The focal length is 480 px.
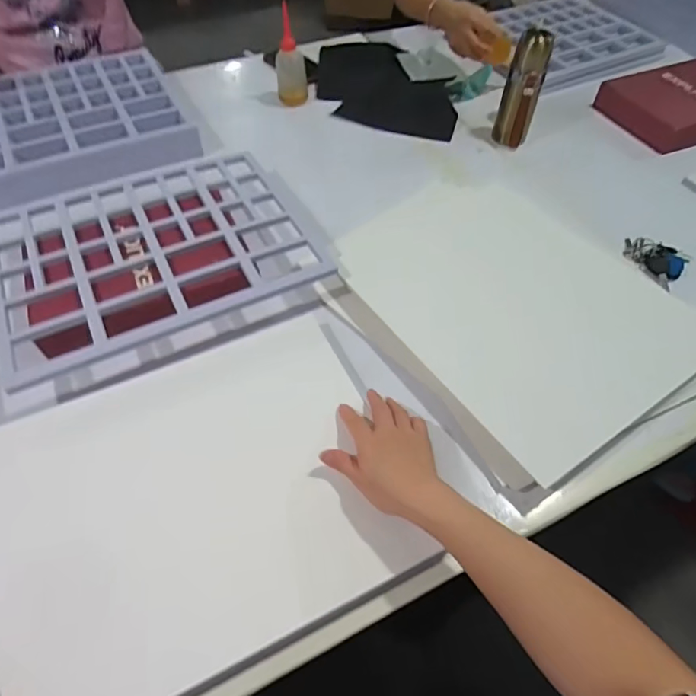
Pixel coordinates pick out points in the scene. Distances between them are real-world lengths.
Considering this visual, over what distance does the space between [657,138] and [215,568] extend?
3.708ft

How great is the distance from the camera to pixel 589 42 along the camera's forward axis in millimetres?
1245

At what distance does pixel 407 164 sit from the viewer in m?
0.970

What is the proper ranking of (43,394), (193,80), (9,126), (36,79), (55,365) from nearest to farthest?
(55,365)
(43,394)
(9,126)
(36,79)
(193,80)

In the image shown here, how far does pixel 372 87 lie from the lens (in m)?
1.190

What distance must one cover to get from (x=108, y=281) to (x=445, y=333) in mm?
630

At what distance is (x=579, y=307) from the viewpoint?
836 millimetres

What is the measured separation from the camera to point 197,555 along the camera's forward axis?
0.486 metres

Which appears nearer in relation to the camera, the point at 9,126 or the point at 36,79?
the point at 9,126

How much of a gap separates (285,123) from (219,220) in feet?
1.471

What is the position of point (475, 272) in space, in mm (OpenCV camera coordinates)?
(252, -148, 948)

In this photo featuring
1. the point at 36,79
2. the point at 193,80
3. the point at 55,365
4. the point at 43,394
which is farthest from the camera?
the point at 193,80

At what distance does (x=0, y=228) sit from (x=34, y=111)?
375 mm

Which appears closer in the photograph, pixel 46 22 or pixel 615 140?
pixel 615 140

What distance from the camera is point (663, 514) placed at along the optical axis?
4.074 ft

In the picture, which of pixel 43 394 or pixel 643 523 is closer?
pixel 43 394

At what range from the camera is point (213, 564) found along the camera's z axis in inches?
18.88

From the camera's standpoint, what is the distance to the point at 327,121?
1.059 meters

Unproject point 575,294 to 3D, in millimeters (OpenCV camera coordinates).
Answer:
(400, -94, 841)

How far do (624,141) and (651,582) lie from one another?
1.103 m

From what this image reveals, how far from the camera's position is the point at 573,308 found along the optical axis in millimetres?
845

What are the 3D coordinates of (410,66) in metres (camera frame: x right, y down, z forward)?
(0.153, -0.689, 1.189)

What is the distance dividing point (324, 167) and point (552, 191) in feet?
1.512
